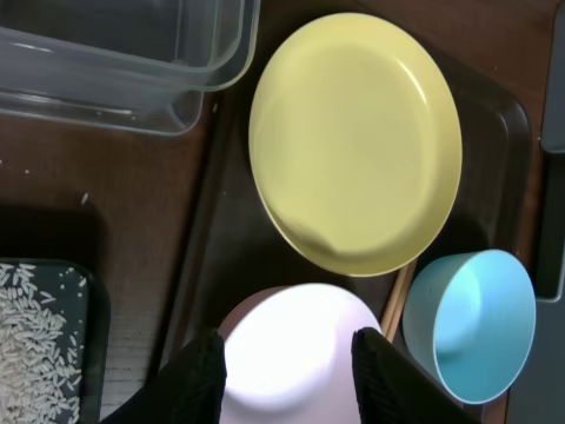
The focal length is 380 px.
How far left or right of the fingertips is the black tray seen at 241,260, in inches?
left by 1.1
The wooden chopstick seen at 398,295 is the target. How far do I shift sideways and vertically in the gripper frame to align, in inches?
right by 3.6, down by 4.9
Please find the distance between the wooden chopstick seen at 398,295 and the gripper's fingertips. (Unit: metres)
0.236
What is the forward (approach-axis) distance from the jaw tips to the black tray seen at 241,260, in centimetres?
14.4
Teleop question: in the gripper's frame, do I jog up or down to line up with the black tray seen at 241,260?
down
